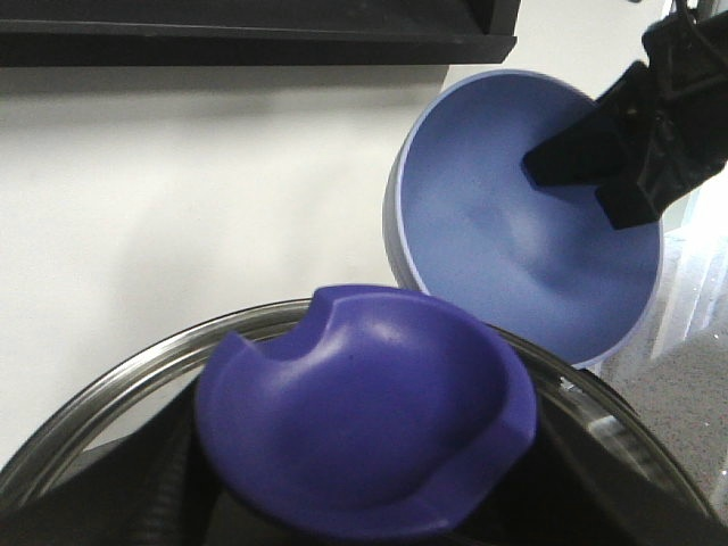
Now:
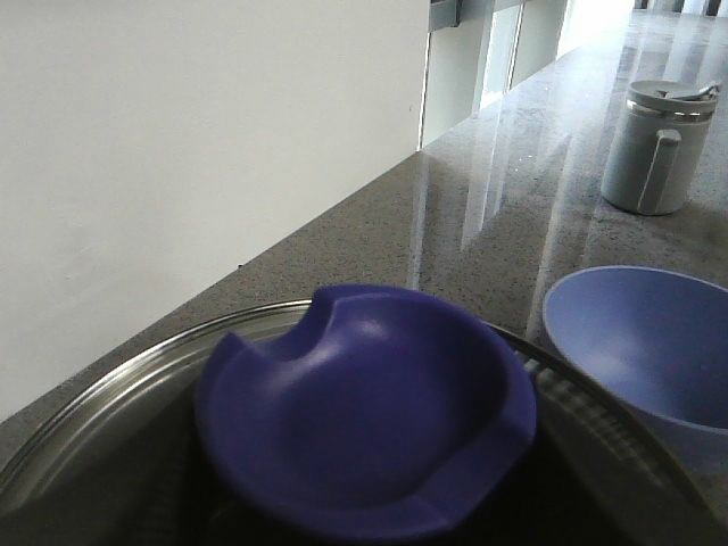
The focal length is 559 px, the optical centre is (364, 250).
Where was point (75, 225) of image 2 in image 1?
[351, 265]
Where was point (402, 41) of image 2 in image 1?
hidden
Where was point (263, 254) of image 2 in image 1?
hidden
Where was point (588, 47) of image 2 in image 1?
out of view
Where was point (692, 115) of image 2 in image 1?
out of view
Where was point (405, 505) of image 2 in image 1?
on the gripper
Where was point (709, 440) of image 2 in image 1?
out of view
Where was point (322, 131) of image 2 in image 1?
hidden
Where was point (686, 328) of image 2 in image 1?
out of view
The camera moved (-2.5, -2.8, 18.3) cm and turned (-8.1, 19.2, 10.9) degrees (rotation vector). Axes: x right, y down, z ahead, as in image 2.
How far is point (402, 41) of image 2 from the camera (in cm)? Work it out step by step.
Same point in image 1: hidden, so can't triangulate
Estimated depth: about 63.4 cm
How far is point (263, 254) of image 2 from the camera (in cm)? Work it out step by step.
Same point in image 1: hidden, so can't triangulate
Estimated depth: about 52.1 cm
